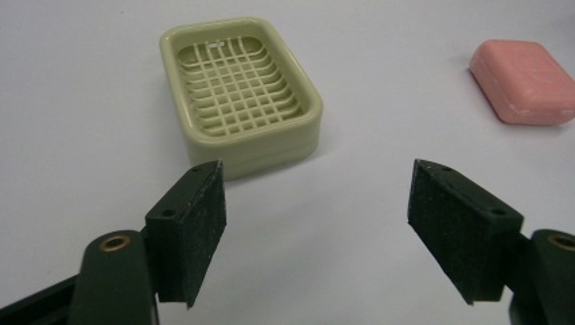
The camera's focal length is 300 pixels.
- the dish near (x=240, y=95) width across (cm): 8
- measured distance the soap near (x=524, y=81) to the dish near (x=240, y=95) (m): 0.21
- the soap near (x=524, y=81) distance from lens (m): 0.21
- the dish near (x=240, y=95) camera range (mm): 201
